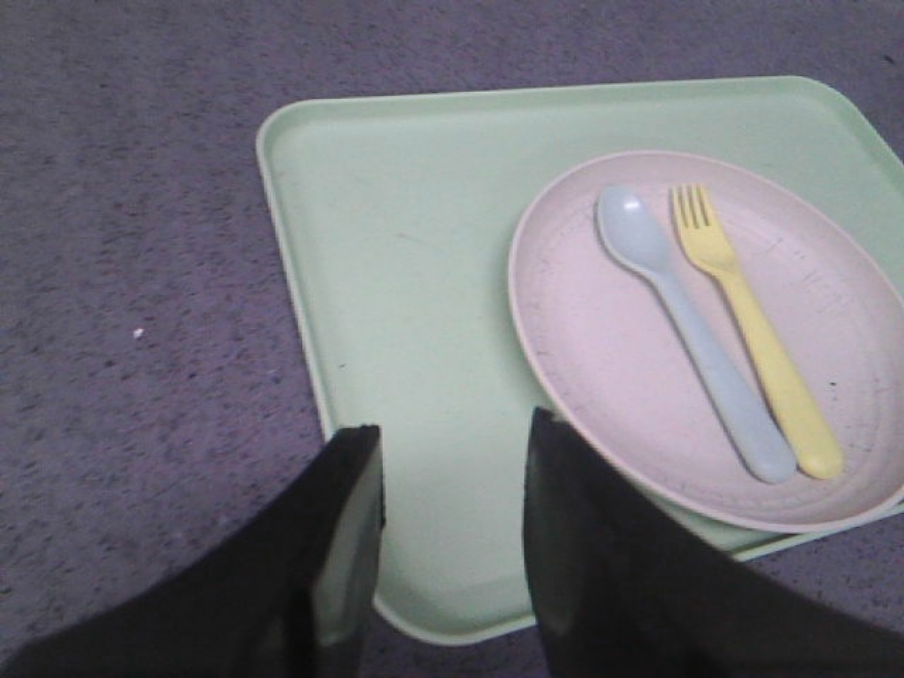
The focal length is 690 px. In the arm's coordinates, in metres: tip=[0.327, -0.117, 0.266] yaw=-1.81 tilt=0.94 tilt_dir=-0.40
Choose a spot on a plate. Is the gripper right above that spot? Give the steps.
Plate: at (601, 345)
Where the gripper would land: (341, 632)
Offset right in the picture: about 0.106 m
Offset up in the picture: about 0.125 m
Picture right, in the arm's axes = (cos(yaw), sin(yaw)) = (cos(-1.81), sin(-1.81)) = (-0.237, -0.972)
Picture up, in the arm's axes = (-sin(yaw), cos(yaw)) = (0.972, -0.237)
Move = offset right * picture right + offset up * picture up = 0.106 * (-0.237, -0.972) + 0.125 * (0.972, -0.237) = (0.096, -0.133) m
Target = tip + move = (0.327, -0.117) + (0.096, -0.133) = (0.423, -0.250) m
Distance to move = sqrt(0.096^2 + (-0.133)^2) = 0.164 m
Lined up (within 0.02 m)? 0.164 >= 0.02, so no
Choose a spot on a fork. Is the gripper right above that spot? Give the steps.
Fork: at (708, 247)
Where the gripper would land: (341, 632)
Offset right in the picture: about 0.170 m
Offset up in the picture: about 0.189 m
Picture right, in the arm's axes = (cos(yaw), sin(yaw)) = (cos(-1.81), sin(-1.81)) = (-0.237, -0.972)
Picture up, in the arm's axes = (-sin(yaw), cos(yaw)) = (0.972, -0.237)
Move = offset right * picture right + offset up * picture up = 0.170 * (-0.237, -0.972) + 0.189 * (0.972, -0.237) = (0.143, -0.210) m
Target = tip + move = (0.327, -0.117) + (0.143, -0.210) = (0.470, -0.327) m
Distance to move = sqrt(0.143^2 + (-0.210)^2) = 0.254 m
Lined up (within 0.02 m)? 0.254 >= 0.02, so no
